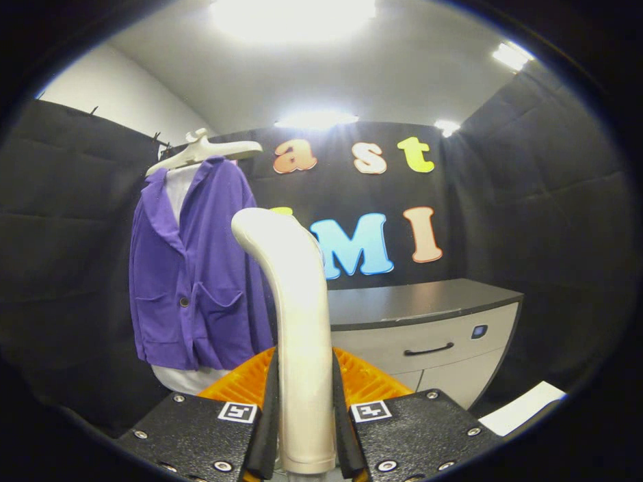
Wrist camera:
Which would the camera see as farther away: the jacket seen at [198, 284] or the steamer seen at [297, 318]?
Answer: The jacket.
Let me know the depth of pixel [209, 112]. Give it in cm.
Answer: 237.7cm.
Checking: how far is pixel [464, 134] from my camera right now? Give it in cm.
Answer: 90.7cm.
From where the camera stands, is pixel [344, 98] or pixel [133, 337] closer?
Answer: Pixel [133, 337].
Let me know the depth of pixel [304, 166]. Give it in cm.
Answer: 110.7cm.
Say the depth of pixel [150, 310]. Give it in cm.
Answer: 40.8cm.
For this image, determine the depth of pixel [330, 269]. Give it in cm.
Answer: 98.3cm.
